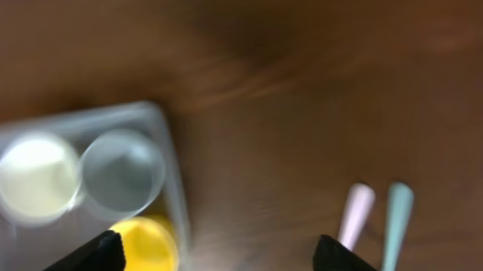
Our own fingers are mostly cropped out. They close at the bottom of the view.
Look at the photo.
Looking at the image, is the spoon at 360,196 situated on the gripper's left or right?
right
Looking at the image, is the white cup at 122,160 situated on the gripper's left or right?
left
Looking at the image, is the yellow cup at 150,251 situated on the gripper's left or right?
left
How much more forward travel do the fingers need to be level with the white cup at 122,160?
7.7 in
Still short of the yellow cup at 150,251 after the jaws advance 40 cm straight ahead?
no
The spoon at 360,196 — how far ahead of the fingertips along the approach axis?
8.7 in
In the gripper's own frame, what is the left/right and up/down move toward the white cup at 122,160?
3.7 in to the left, 2.5 in down
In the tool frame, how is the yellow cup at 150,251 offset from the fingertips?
2.8 in to the left, 6.7 in down, 7.1 in forward
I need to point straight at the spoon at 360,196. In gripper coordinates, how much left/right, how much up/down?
6.7 in to the right, 4.9 in down
